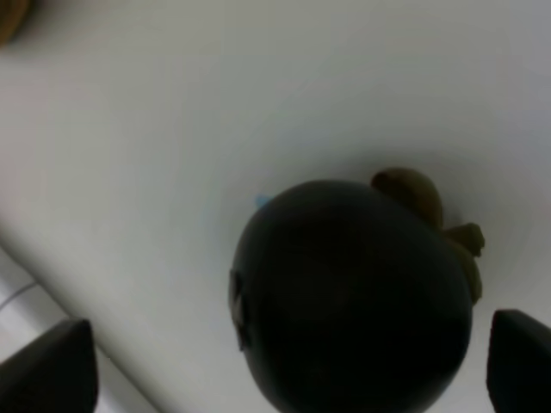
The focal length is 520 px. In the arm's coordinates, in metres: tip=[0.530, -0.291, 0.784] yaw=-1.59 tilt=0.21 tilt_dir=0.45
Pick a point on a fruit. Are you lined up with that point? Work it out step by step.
Fruit: pixel (353, 319)
Going straight down, the gripper lands at: (295, 343)
Gap right in the picture ≈ 0.013 m
Gap up in the picture ≈ 0.009 m
Picture right, in the arm's axes = (cos(yaw), sin(yaw)) = (cos(-1.59), sin(-1.59)) = (-0.019, -1.000)
Picture up, in the arm's axes = (-sin(yaw), cos(yaw)) = (1.000, -0.019)
Move = gap right × picture right + gap up × picture up = 0.013 × (-0.019, -1.000) + 0.009 × (1.000, -0.019) = (0.009, -0.013) m
Target = tip + move = (0.530, -0.291) + (0.009, -0.013) = (0.539, -0.304) m
Distance to move = √(0.009² + (-0.013)²) = 0.016 m
Lined up (within 0.02 m)? 0.016 < 0.02, so yes
